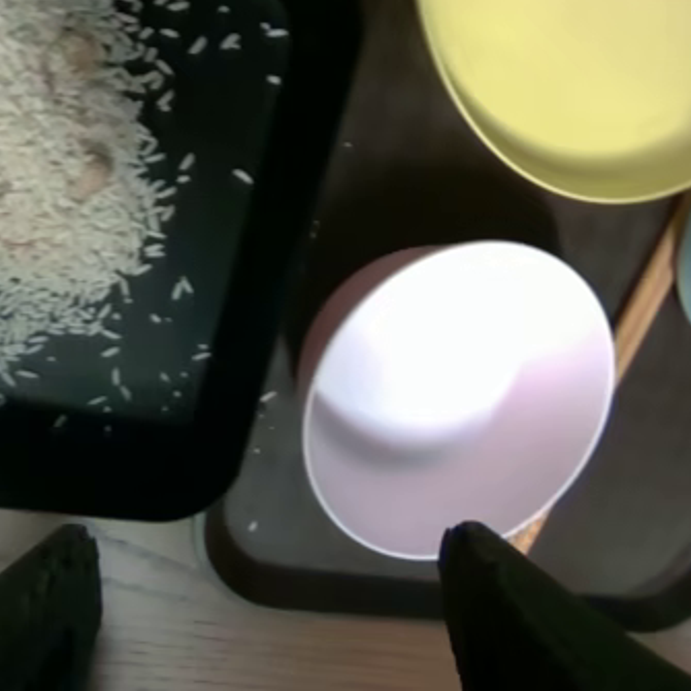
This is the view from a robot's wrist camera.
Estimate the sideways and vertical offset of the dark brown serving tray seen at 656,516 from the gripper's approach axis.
20.1 cm to the right and 16.8 cm down.
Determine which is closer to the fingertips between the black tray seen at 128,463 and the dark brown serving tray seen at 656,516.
The black tray.
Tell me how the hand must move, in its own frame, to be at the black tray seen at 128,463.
5.0 cm to the left, 8.4 cm down and 12.8 cm forward.
